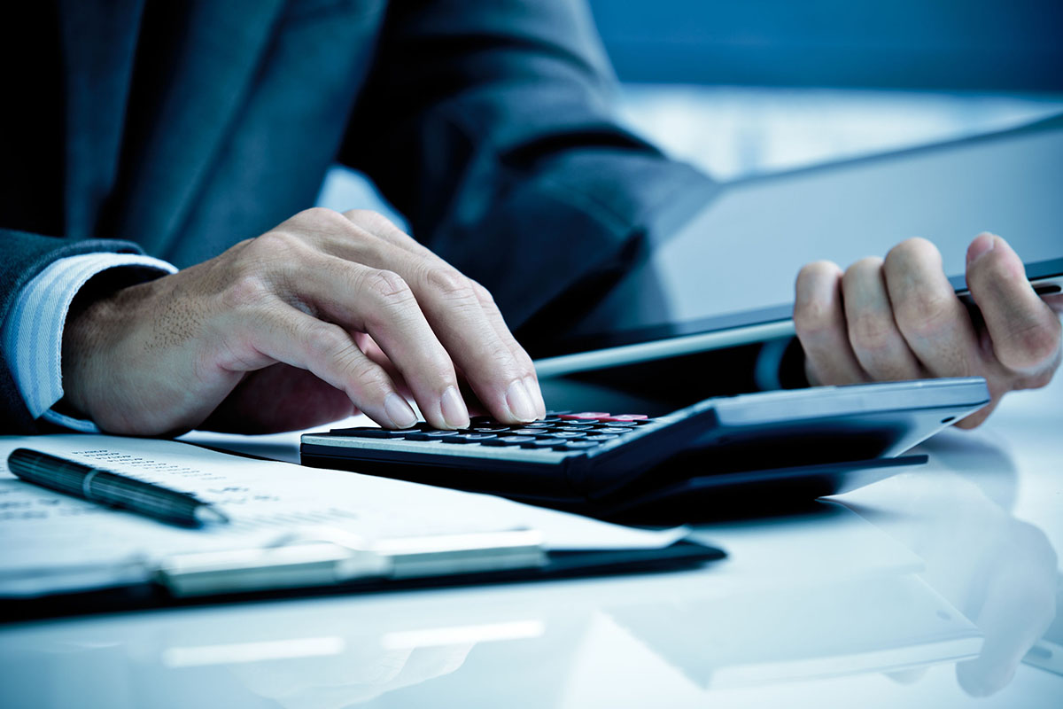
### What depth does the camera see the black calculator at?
Close to 273 millimetres.

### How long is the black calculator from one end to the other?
Looks like 189 millimetres.

